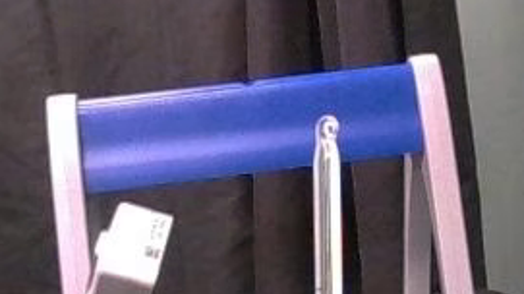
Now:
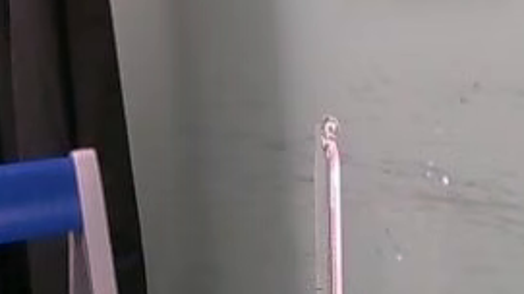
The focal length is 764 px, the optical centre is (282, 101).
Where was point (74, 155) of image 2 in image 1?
[412, 61]
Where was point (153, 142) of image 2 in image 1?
[483, 58]
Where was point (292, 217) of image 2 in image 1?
out of view
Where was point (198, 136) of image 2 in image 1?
out of view
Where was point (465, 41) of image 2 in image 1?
out of view
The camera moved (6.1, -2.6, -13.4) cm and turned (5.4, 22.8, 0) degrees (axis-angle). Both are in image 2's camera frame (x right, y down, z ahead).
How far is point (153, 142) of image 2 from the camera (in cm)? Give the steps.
In image 1: (483, 58)
Lens distortion: small
Corrected for the turn = (483, 58) rotated by (-5.4, -22.8, 0) degrees = (174, 131)
Shift in x = 174 - 153 = 21 px
Pixels from centre = 174 - 282 = -108 px
Depth = (focal length · move right - pixels from centre · move ahead) / shift = (764 · 6.1 - (-108) · (-13.4)) / 21 = (4660.4 - 1447.2) / 21 = 3213.2 / 21 = 153.0 cm
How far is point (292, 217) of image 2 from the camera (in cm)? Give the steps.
In image 1: out of view, so can't triangulate
Depth ≈ 116.5 cm
